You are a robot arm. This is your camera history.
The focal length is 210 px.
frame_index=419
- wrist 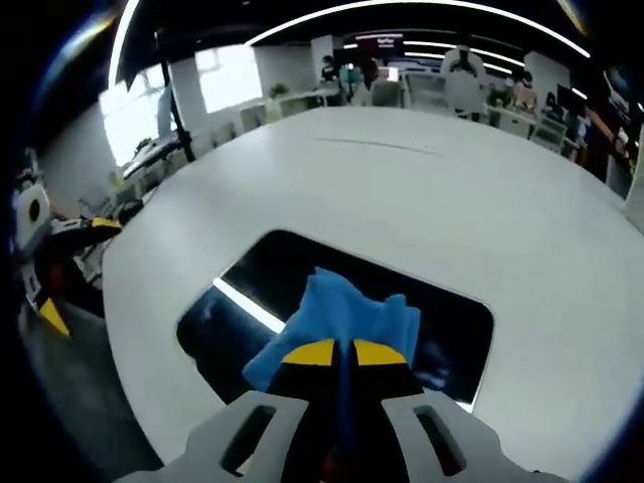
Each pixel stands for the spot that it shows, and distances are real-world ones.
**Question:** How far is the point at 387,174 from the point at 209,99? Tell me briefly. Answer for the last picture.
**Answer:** I'd say 507.0 cm.

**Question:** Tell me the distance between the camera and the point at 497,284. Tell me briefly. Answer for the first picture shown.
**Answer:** Looks like 14.6 cm.

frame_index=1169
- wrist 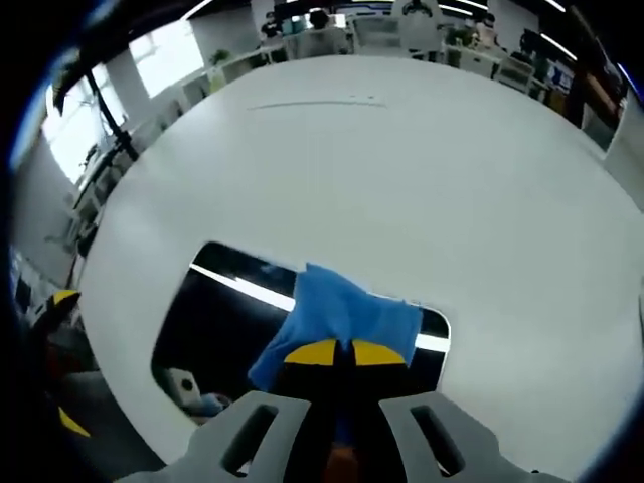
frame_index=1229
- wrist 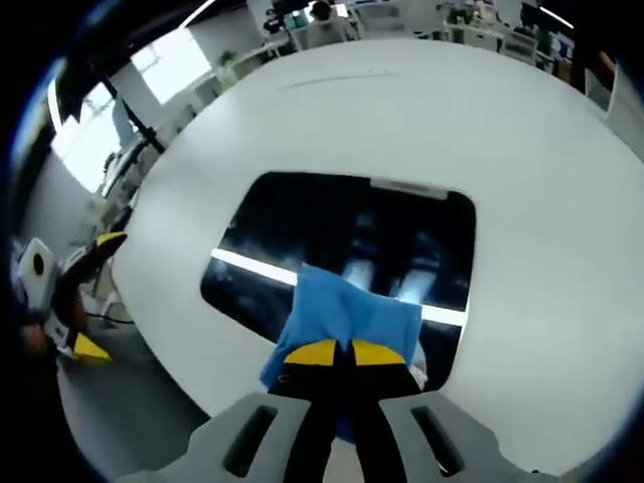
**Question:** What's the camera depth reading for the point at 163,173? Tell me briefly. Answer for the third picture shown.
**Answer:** Somewhere near 39.2 cm.

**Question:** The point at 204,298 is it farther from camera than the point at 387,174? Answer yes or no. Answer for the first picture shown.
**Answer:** no

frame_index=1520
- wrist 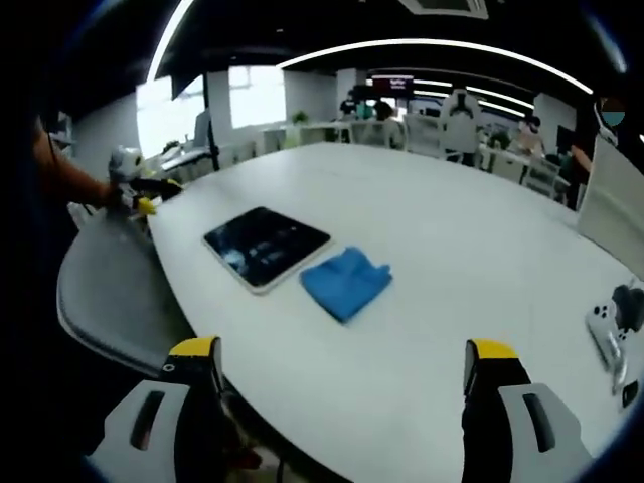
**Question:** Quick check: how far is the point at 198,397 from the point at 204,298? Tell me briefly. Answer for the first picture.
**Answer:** My estimate is 9.3 cm.

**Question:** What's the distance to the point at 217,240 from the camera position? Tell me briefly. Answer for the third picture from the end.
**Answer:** Looks like 18.8 cm.

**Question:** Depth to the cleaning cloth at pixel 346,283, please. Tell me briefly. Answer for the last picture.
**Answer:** Maybe 26.3 cm.

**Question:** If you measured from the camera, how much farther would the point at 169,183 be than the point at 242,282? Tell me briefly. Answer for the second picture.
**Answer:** I'd say 11.1 cm.

